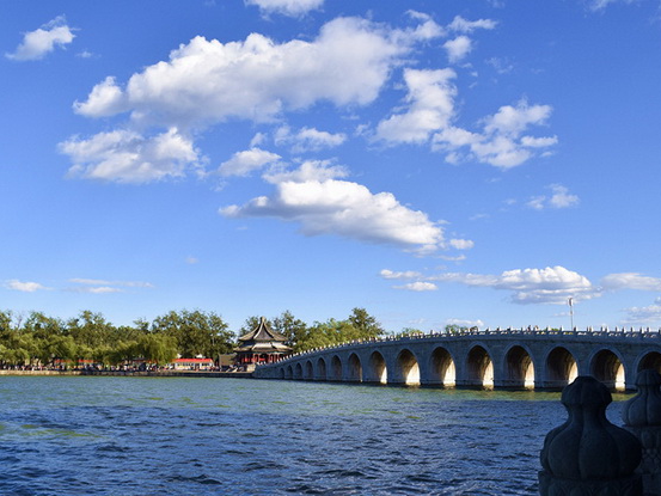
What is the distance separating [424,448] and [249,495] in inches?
324

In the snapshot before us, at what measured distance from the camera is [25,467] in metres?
19.3

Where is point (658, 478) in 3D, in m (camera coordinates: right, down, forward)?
(1.85, 1.30, 3.48)

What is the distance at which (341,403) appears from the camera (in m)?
42.7

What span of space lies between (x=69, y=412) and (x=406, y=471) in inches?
995

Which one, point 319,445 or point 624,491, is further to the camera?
point 319,445

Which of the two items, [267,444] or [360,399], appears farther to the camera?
[360,399]

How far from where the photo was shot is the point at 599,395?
2653 millimetres

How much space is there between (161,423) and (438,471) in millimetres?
16786

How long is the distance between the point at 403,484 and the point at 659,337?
1207 inches

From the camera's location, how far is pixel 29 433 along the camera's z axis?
89.6 feet

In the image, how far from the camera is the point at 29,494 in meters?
16.0

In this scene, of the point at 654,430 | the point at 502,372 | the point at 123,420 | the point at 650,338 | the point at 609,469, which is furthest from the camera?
the point at 502,372

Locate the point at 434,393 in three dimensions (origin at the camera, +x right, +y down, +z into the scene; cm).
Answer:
(866, 1214, 5185)

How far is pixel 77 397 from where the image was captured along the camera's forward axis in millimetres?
49839

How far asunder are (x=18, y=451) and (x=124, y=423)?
8.04 metres

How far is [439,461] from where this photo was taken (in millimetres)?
18911

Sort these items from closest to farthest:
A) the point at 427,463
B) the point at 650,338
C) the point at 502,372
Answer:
the point at 427,463, the point at 650,338, the point at 502,372

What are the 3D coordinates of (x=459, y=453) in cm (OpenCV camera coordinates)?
(422, 672, 2035)

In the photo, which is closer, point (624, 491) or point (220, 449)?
point (624, 491)

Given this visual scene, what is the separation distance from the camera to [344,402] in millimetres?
43894

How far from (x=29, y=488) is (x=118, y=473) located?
2.32 metres

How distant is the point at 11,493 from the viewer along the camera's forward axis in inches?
635
